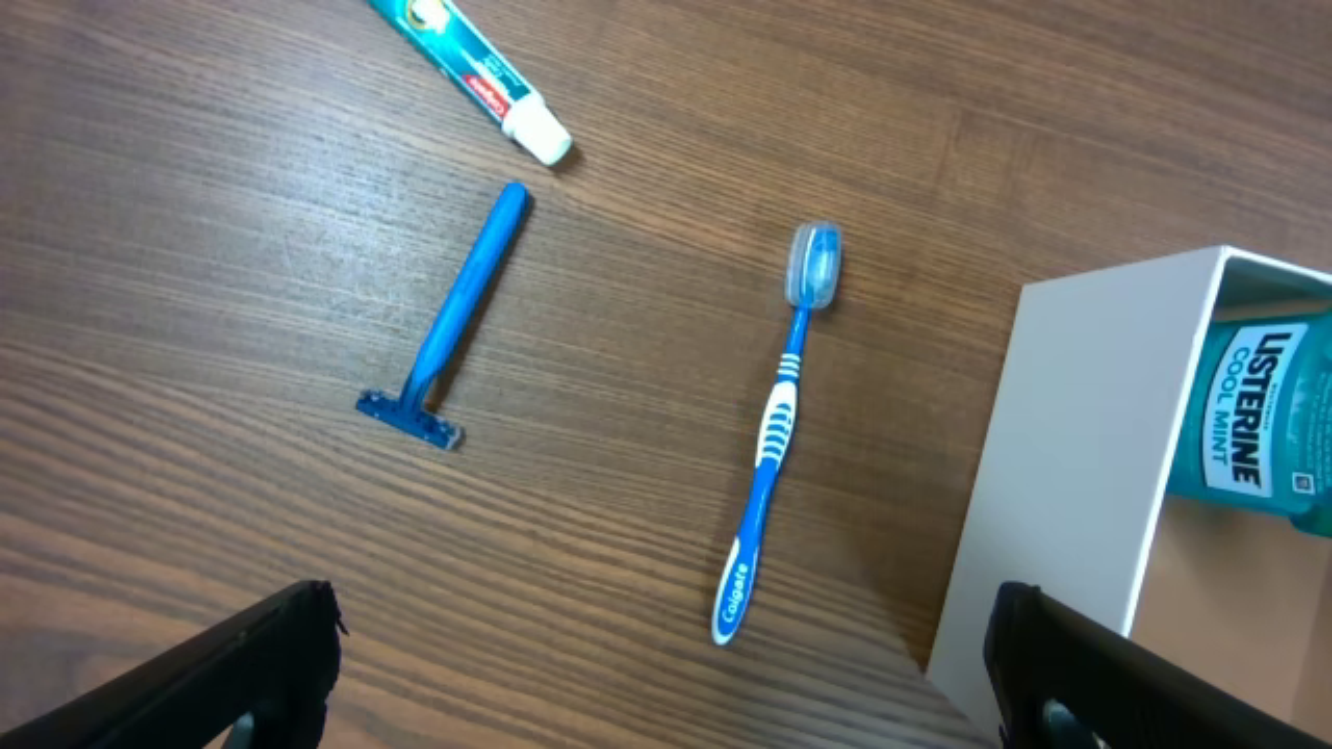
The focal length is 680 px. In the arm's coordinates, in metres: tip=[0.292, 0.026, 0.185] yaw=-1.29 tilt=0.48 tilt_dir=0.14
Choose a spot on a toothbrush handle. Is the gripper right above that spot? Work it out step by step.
Toothbrush handle: at (779, 412)
Going straight down, the gripper lands at: (630, 462)
Error right in the image ≈ 0.063 m
Error up in the image ≈ 0.023 m
Image right, in the arm's axes = (cos(yaw), sin(yaw)) = (cos(-1.29), sin(-1.29)) = (0.277, -0.961)
Image up, in the arm's axes = (-sin(yaw), cos(yaw)) = (0.961, 0.277)
Move = error right · image right + error up · image up = 0.063 · (0.277, -0.961) + 0.023 · (0.961, 0.277) = (0.040, -0.054) m
Target = tip + move = (0.292, 0.026) + (0.040, -0.054) = (0.332, -0.028) m
Distance to move = √(0.040² + (-0.054)²) = 0.067 m
Lined up (within 0.02 m)? 0.067 ≥ 0.02, so no
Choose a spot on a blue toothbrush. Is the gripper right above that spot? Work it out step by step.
Blue toothbrush: at (816, 246)
Going straight down, the gripper lands at: (630, 462)
Error right in the image ≈ 0.075 m
Error up in the image ≈ 0.091 m
Image right, in the arm's axes = (cos(yaw), sin(yaw)) = (cos(-1.29), sin(-1.29)) = (0.277, -0.961)
Image up, in the arm's axes = (-sin(yaw), cos(yaw)) = (0.961, 0.277)
Move = error right · image right + error up · image up = 0.075 · (0.277, -0.961) + 0.091 · (0.961, 0.277) = (0.108, -0.047) m
Target = tip + move = (0.292, 0.026) + (0.108, -0.047) = (0.400, -0.021) m
Distance to move = √(0.108² + (-0.047)²) = 0.118 m
Lined up (within 0.02 m)? 0.118 ≥ 0.02, so no
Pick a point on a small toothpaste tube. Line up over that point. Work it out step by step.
Small toothpaste tube: at (450, 38)
Going straight down, the gripper lands at: (630, 462)
Error right in the image ≈ -0.073 m
Error up in the image ≈ 0.172 m
Image right, in the arm's axes = (cos(yaw), sin(yaw)) = (cos(-1.29), sin(-1.29)) = (0.277, -0.961)
Image up, in the arm's axes = (-sin(yaw), cos(yaw)) = (0.961, 0.277)
Move = error right · image right + error up · image up = -0.073 · (0.277, -0.961) + 0.172 · (0.961, 0.277) = (0.145, 0.118) m
Target = tip + move = (0.292, 0.026) + (0.145, 0.118) = (0.437, 0.144) m
Distance to move = √(0.145² + 0.118²) = 0.187 m
Lined up already (within 0.02 m)? 0.187 ≥ 0.02, so no
